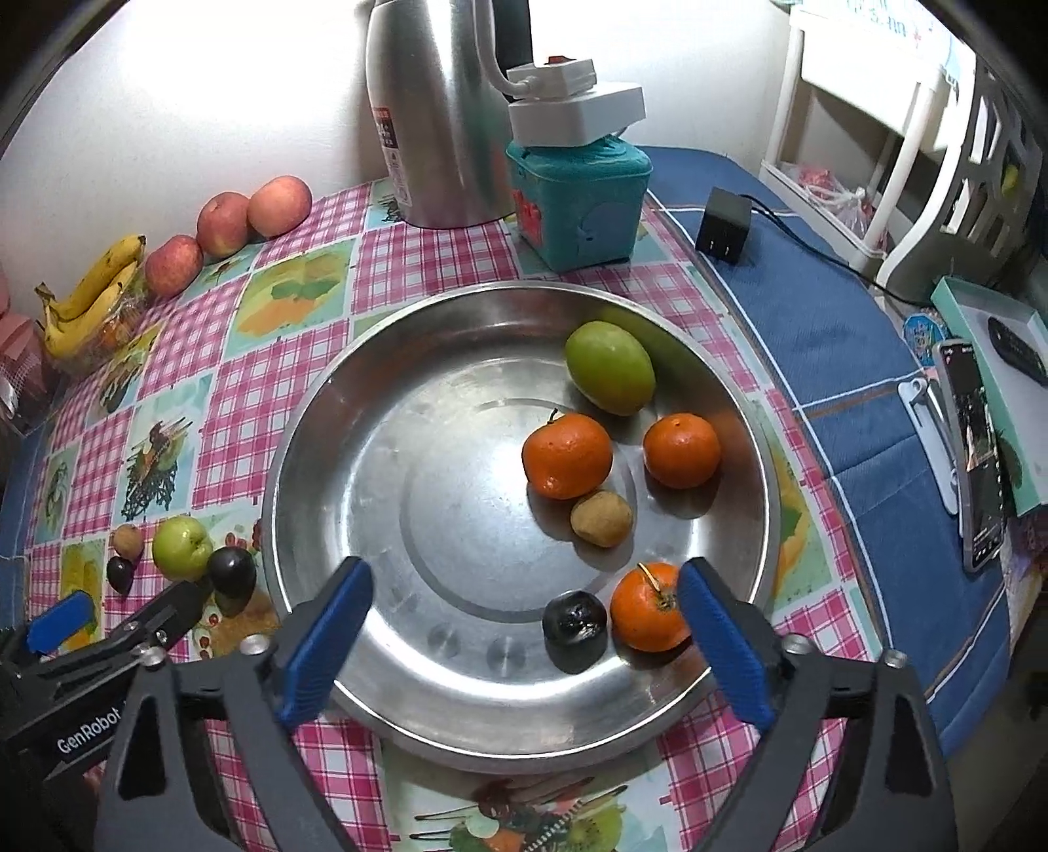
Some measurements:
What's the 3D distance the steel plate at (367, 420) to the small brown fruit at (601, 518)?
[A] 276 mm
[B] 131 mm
B
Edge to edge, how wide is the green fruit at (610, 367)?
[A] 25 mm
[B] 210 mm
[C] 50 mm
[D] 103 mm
C
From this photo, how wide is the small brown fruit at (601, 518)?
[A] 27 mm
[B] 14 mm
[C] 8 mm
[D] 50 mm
A
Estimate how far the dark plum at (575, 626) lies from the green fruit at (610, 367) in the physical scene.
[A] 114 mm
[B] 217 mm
A
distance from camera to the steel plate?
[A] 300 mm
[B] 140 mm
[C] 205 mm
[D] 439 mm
C
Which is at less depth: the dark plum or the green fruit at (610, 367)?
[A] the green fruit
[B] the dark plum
B
